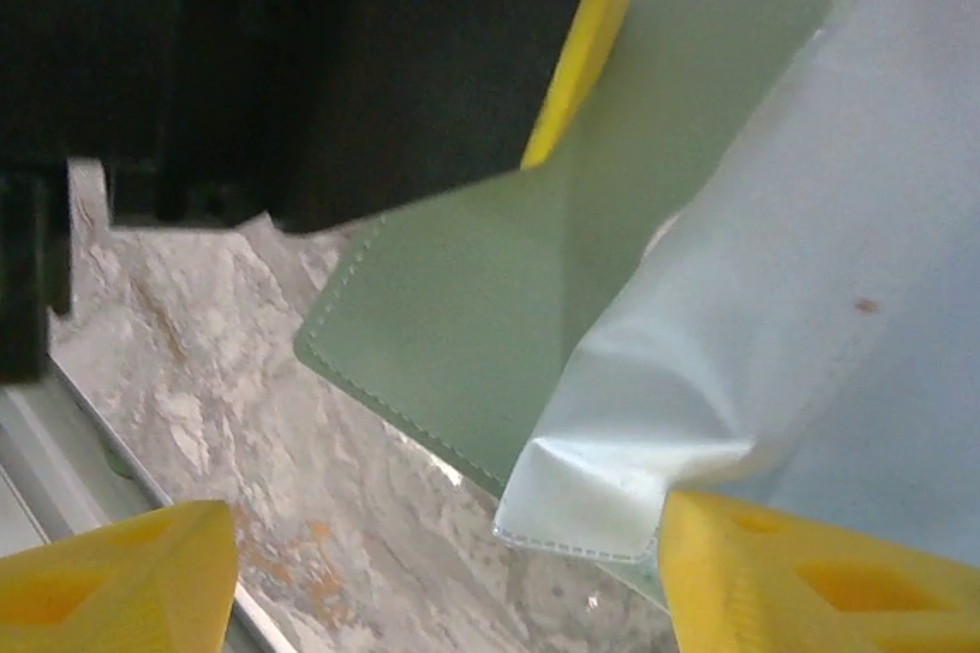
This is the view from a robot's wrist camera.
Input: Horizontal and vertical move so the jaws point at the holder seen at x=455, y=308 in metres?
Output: Right 0.002 meters and up 0.008 meters
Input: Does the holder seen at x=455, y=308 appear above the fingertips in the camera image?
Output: Yes
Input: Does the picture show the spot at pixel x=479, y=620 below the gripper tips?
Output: Yes
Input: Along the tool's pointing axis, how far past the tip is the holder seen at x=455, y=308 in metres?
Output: ~0.050 meters
